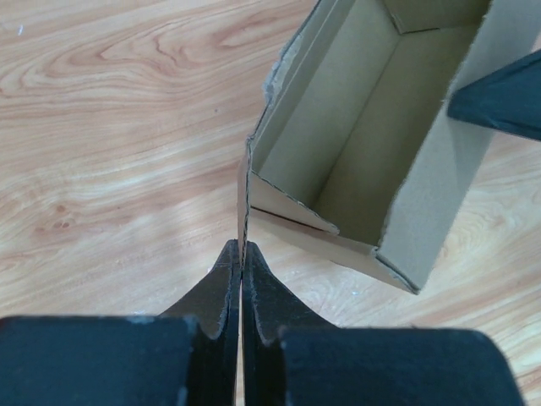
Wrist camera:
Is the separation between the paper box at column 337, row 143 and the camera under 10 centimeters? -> no
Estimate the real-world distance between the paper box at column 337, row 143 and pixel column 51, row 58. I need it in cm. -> 20.3 centimeters
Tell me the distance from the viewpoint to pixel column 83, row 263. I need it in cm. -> 22.7 centimeters
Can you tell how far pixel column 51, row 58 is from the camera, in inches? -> 9.5 inches
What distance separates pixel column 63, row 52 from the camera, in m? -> 0.242 meters
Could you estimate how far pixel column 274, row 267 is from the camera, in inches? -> 9.6 inches
